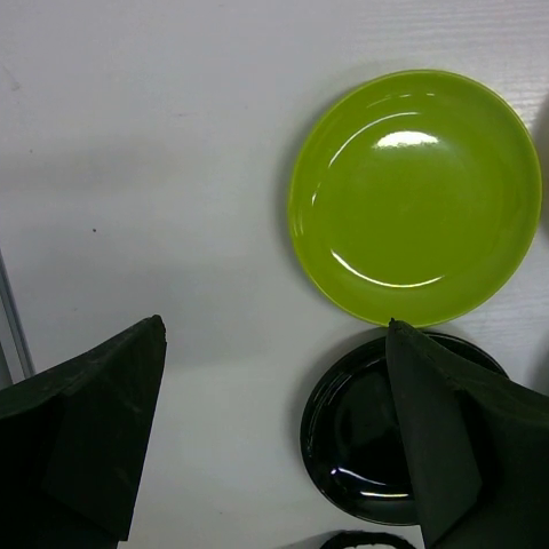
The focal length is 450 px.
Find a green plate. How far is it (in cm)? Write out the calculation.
Location: (414, 191)
Edge pixels: (288, 198), (540, 198)
Size in the image = 540 − 288 = 252 px
Actual size ≈ 15.0 cm
Depth = focal length × actual size / size in the image = 450 × 15.0 / 252 = 26.8 cm
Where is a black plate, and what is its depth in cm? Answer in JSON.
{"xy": [351, 434], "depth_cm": 30.8}
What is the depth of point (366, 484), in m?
0.319
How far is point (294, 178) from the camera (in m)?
0.261
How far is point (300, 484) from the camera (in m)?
0.330
